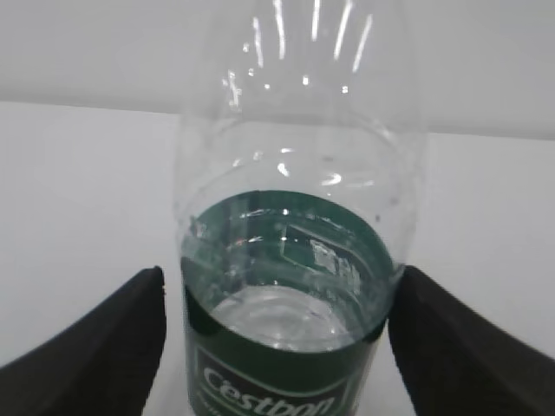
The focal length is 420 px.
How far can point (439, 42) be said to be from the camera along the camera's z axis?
0.352 m

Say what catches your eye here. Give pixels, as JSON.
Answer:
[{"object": "bottle", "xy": [290, 261]}, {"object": "little water", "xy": [286, 316]}]

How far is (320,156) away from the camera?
32.4 centimetres

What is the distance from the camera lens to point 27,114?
13.93 inches

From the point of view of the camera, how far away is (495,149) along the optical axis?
0.348 meters

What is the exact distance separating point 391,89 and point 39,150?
0.287 meters

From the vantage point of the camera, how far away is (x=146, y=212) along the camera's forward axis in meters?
0.257

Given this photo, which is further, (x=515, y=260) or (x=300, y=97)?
(x=300, y=97)

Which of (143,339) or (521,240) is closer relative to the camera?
(143,339)

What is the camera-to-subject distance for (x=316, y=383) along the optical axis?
0.330ft

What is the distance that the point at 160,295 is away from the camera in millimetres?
113

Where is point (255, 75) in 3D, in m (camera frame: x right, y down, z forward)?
(-0.021, -0.102, 0.373)

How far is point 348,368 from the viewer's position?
102 mm

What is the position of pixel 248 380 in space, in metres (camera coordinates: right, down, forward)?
(-0.007, 0.045, 0.102)

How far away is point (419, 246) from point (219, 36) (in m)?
0.233

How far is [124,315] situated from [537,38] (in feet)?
1.263

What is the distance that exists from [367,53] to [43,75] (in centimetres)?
28.2

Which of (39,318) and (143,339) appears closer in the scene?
(143,339)
